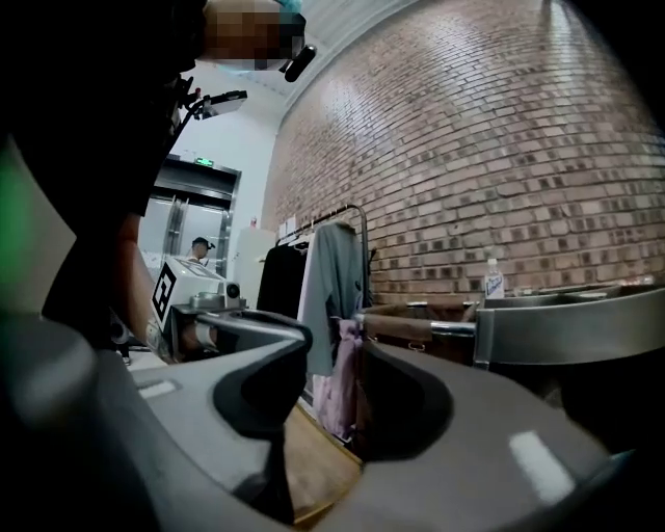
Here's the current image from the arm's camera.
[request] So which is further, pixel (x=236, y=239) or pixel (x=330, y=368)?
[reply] pixel (x=236, y=239)
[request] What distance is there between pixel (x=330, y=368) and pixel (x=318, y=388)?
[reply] 0.320 m
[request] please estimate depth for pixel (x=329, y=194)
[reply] 1.244 m
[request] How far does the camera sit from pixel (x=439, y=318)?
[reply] 0.561 m
